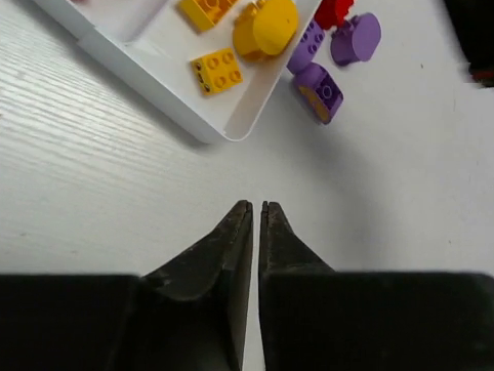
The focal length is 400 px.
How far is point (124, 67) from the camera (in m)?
0.281
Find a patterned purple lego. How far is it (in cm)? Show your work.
Position in the image: (315, 83)
Edge pixels: (304, 69), (336, 112)
Span in pixels = sqrt((336 - 304)**2 + (112 - 69)**2) = 54 px
Actual span ~ 5.7 cm
Depth = focal length * actual span / span in pixels = 400 * 5.7 / 54 = 42.2 cm
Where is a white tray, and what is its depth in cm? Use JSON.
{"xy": [132, 32], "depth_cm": 30.5}
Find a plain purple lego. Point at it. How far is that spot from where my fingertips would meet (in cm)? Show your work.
Where the fingertips would meet: pixel (257, 210), depth ~ 14.9 cm
Plain purple lego: pixel (356, 40), depth ~ 43.8 cm
Ahead = object depth - fingertip depth = 43.8 - 14.9 = 28.9 cm
Right of the fingertips ~ 9.7 cm
Down from the fingertips ~ -15.2 cm
Distance = sqrt(ahead**2 + right**2 + down**2) = sqrt(28.9**2 + 9.7**2 + (-15.2)**2) = 34.1 cm
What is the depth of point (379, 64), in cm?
52.0
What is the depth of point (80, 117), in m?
0.284
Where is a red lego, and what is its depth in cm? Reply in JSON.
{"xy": [335, 6], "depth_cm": 41.7}
